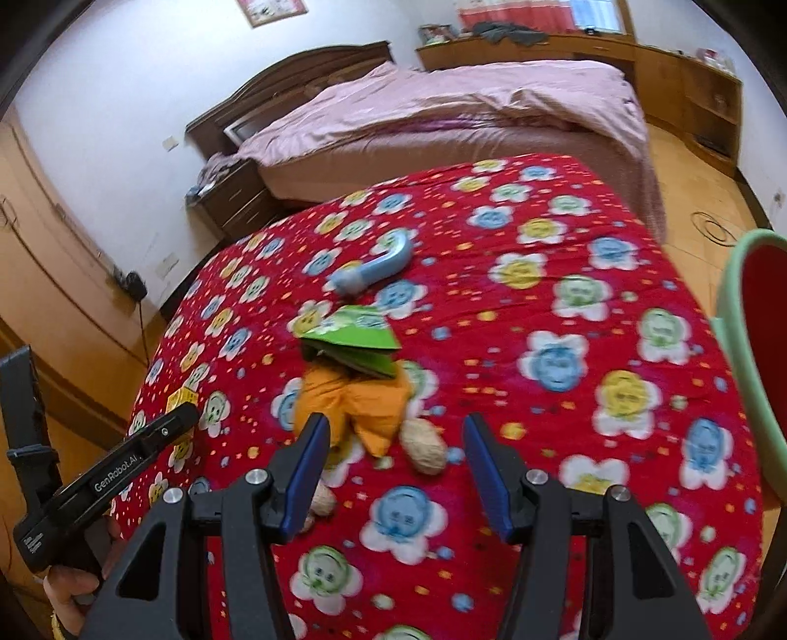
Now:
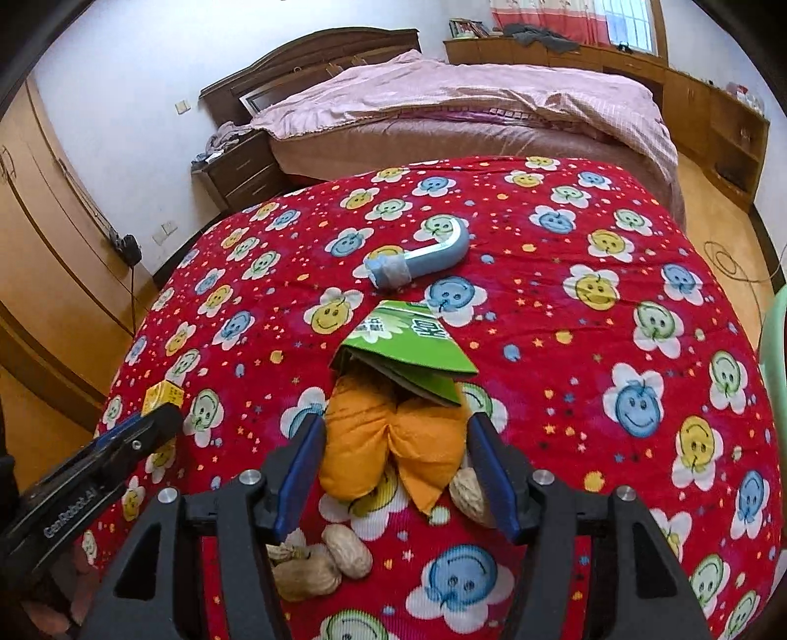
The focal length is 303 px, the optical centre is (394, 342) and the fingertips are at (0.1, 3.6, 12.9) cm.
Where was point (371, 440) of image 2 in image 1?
[331, 405]
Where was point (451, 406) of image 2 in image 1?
[388, 377]
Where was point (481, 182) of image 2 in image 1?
[431, 193]
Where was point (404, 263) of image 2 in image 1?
[358, 273]
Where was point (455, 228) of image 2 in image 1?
[401, 239]
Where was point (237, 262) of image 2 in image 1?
[235, 288]
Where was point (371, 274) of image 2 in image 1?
[335, 286]
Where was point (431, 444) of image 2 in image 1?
[375, 403]
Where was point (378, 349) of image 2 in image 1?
[325, 338]
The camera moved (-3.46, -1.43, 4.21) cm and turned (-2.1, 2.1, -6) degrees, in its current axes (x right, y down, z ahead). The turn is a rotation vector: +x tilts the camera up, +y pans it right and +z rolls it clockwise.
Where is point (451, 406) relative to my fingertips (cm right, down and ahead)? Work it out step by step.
Match in image 1: (388, 377)
Lens distortion: small
Without the rotation = (388, 377) rotated by (2.1, -2.1, 6) degrees = (374, 364)
Shift in x = 374 - 451 = -77 px
Pixels from centre = 374 - 394 = -20 px
Depth = (focal length * move right - pixels from centre * move ahead) / shift = (303 * (-3.46) - (-20) * 4.21) / (-77) = (-1048.38 - (-84.2)) / (-77) = -964.18 / (-77) = 12.5 cm
Right of the camera = (x - centre x) * depth / focal length = (451 - 394) * 12.5 / 303 = 2.4 cm
Down from the camera = (y - centre y) * depth / focal length = (406 - 342) * 12.5 / 303 = 2.6 cm
From the fingertips = (right, down, depth) - fingertips = (2.4, 2.6, 12.5) - (0.1, 3.6, 12.9) = (2.3, -1.0, -0.4) cm
Between the fingers? maybe
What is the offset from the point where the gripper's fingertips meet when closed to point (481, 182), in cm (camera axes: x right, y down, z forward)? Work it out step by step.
Match in image 1: (431, 193)
Lens distortion: too large to triangulate
Depth ≈ 24.3 cm
Right of the camera ≈ 8.0 cm
Down from the camera ≈ -14.7 cm
From the fingertips = (right, down, depth) - fingertips = (8.0, -14.7, 24.3) - (0.1, 3.6, 12.9) = (7.9, -18.3, 11.4) cm
Between the fingers? no
